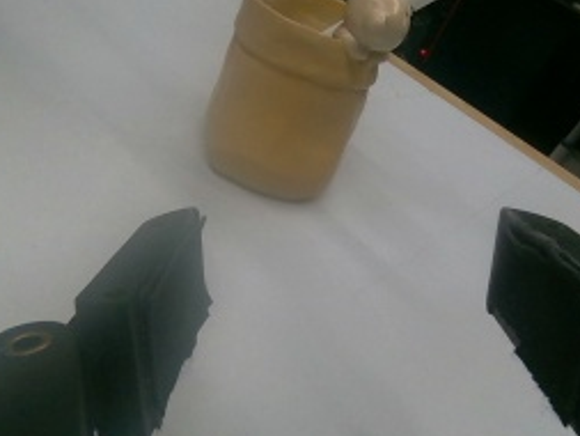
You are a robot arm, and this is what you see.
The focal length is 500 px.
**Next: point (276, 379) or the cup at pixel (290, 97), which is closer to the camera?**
Point (276, 379).

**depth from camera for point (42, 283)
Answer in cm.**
15.9 cm.

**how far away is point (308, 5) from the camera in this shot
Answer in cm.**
24.0 cm.

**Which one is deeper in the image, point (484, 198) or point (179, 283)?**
Point (484, 198).

